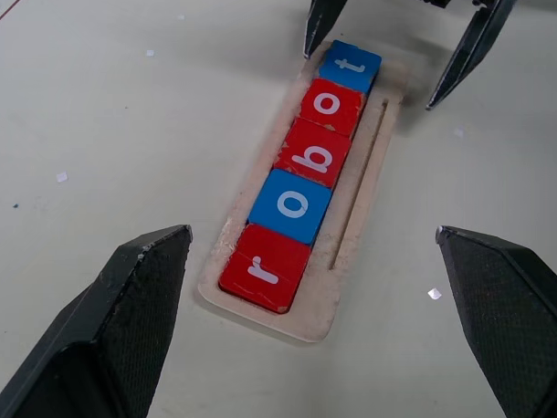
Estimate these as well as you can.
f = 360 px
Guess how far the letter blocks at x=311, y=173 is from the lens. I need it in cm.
17.2cm
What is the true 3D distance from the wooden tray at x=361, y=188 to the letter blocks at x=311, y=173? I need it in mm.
26mm
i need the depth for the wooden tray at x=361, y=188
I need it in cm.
17.7cm
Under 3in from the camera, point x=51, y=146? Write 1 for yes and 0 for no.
0
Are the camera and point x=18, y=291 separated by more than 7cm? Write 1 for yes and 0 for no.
1
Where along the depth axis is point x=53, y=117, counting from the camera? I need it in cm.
19.2cm
